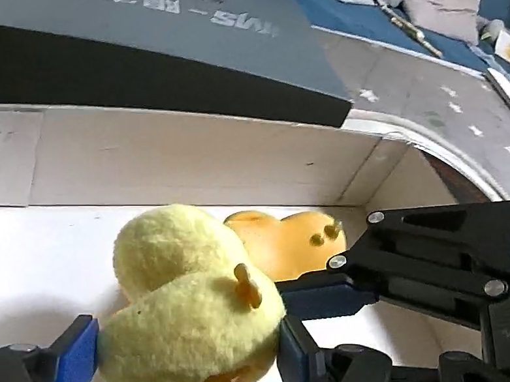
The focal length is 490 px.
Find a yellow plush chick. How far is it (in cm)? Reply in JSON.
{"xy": [172, 241], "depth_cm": 16.4}
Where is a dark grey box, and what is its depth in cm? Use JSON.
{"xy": [52, 23], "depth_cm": 26.9}
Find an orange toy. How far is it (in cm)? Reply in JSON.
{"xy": [288, 247], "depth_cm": 22.8}
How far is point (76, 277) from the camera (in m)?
0.236
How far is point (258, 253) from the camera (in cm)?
22.2
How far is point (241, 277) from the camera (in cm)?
14.2
